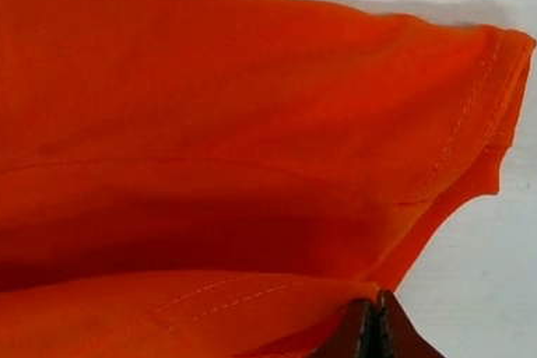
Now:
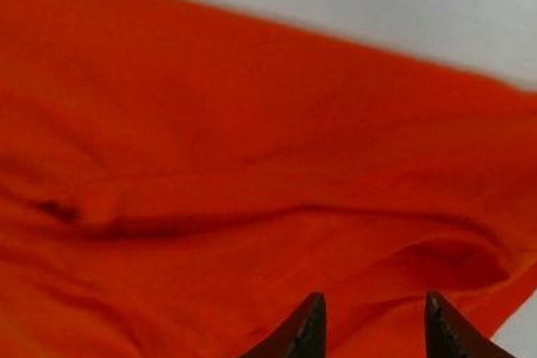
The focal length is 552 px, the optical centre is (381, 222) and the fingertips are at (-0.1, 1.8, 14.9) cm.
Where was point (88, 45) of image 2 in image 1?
out of view
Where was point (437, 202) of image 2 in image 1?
[294, 164]
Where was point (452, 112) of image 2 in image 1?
[294, 52]
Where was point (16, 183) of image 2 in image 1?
out of view
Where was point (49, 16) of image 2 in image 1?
out of view
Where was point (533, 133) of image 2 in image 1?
[392, 63]
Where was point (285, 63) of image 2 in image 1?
[70, 16]
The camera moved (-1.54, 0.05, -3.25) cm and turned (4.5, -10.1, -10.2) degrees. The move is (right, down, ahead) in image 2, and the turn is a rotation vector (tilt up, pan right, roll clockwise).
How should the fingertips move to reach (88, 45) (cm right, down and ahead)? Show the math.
In image 1: out of view, so can't triangulate
Estimated depth ≈ 20.9 cm
Right of the camera = (x - centre x) · depth / focal length = (88 - 381) · 20.9 / 552 = -11.1 cm
Down from the camera = (y - centre y) · depth / focal length = (45 - 222) · 20.9 / 552 = -6.7 cm
Offset = (right, down, depth) - fingertips = (-11.1, -6.7, 20.9) - (-0.1, 1.8, 14.9) = (-11.0, -8.5, 6.0) cm
Is that point where the fingertips would close? no
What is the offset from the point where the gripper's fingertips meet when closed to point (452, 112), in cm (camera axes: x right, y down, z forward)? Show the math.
In image 1: (294, 52)
Lens distortion: small
Without the rotation = (294, 52) rotated by (-4.5, 10.1, 10.2) degrees = (419, 96)
Disparity in x = 419 - 452 = -33 px
Pixels from centre = 419 - 381 = 38 px
Depth = (focal length · move right - pixels from centre · move ahead) / disparity = (552 · (-1.54) - 38 · (-3.25)) / (-33) = (-850.08 - (-123.5)) / (-33) = -726.58 / (-33) = 22.0 cm
Right of the camera = (x - centre x) · depth / focal length = (452 - 381) · 22.0 / 552 = 2.8 cm
Down from the camera = (y - centre y) · depth / focal length = (112 - 222) · 22.0 / 552 = -4.4 cm
Offset = (right, down, depth) - fingertips = (2.8, -4.4, 22.0) - (-0.1, 1.8, 14.9) = (2.9, -6.2, 7.1) cm
Is that point where the fingertips would close? no
